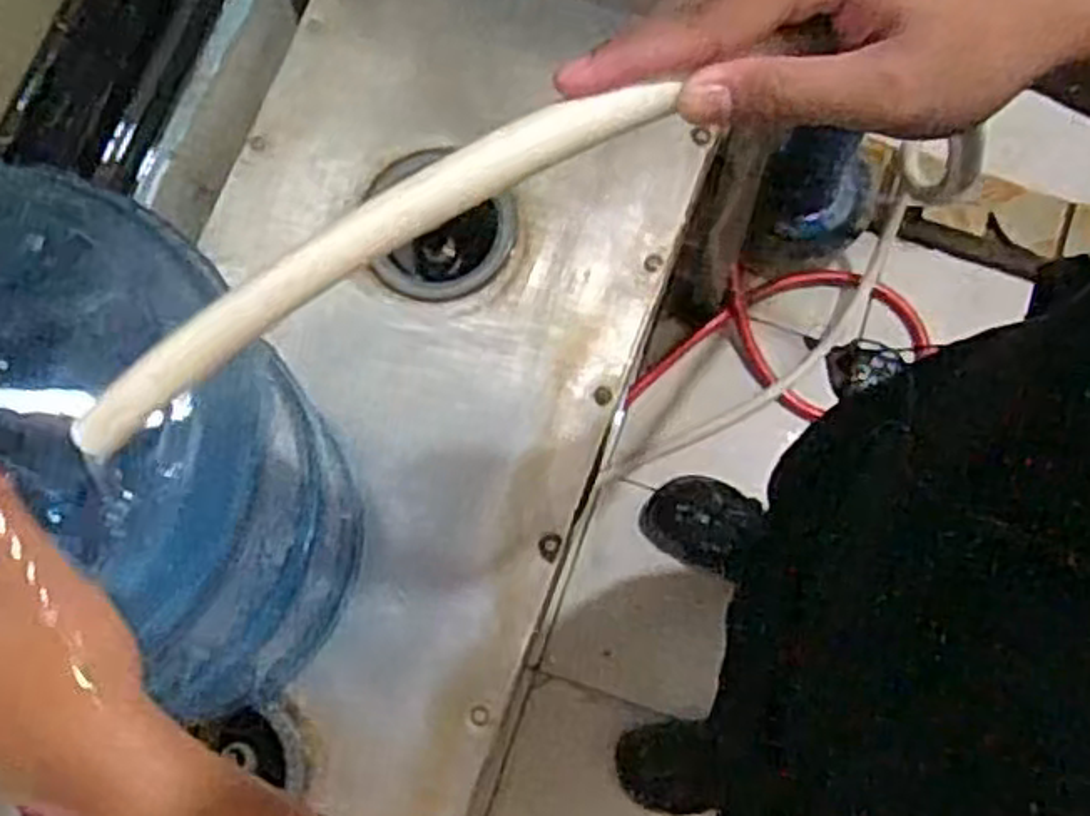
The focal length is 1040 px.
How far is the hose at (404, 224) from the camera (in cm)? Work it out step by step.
Endpoints: (72, 441), (663, 83)
True size ≈ 23.0 cm
Size in the image = √((663 − 72)² + (441 − 83)²) = 691 px
Depth = focal length × true size ÷ size in the image = 1040 × 23.0 ÷ 691 = 34.6 cm
